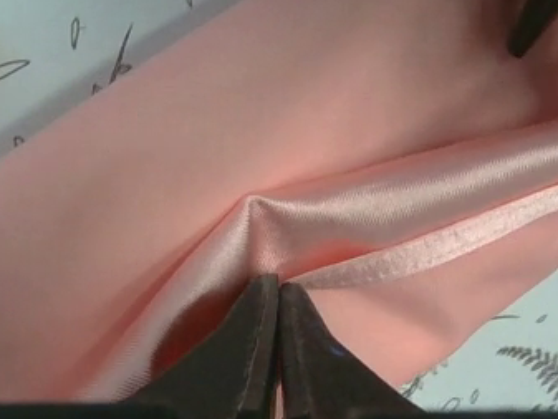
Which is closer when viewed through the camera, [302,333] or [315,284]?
[302,333]

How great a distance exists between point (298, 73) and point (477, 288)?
73 millimetres

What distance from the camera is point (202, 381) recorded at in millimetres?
87

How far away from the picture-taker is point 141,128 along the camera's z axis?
5.22 inches

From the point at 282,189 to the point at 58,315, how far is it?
5.4cm

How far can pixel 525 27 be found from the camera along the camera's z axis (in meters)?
0.148

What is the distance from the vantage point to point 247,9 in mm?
140

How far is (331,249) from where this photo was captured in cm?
14.9

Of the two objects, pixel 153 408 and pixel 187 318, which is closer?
pixel 153 408

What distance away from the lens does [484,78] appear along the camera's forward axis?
16.2cm

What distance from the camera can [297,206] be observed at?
14.3cm

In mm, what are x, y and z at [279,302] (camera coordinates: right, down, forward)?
(0, 18, 128)

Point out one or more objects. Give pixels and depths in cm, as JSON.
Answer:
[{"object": "cloth", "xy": [313, 113], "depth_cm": 14.5}]

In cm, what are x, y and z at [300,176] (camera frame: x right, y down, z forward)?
(0.5, -0.7, 14.6)

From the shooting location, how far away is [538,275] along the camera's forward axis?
0.584 feet

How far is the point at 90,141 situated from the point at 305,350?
2.46 inches

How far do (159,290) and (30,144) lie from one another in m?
0.039
